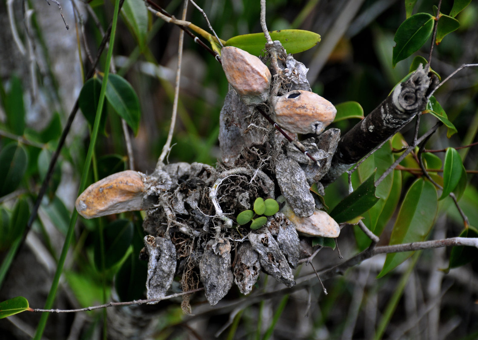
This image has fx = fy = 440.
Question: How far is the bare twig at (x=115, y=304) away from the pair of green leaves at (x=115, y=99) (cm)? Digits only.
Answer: 20.7

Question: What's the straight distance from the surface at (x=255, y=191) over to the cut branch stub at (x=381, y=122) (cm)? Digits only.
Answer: 11.1

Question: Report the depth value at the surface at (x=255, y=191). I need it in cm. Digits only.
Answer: 35.8

